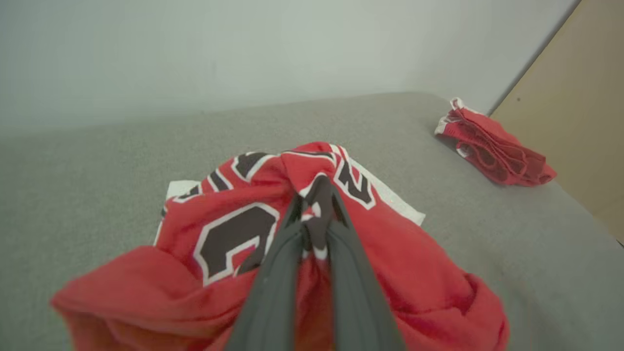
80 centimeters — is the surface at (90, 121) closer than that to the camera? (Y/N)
Y

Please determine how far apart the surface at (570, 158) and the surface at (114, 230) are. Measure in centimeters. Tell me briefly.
About 137.0 centimeters.

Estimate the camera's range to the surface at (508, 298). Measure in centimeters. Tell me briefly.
Roughly 21.3 centimeters.

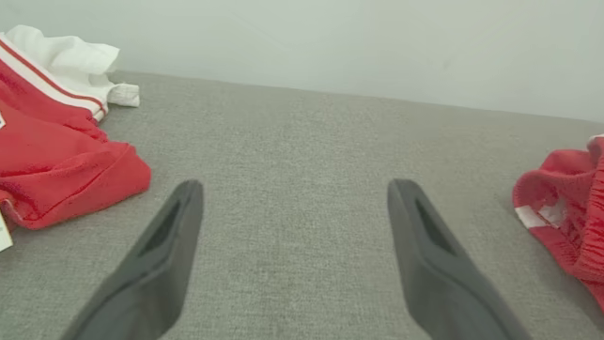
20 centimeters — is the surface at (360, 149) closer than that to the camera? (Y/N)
N

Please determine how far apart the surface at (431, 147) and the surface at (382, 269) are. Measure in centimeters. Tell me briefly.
About 15.9 centimeters.

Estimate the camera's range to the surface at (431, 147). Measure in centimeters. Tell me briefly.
Roughly 38.3 centimeters.

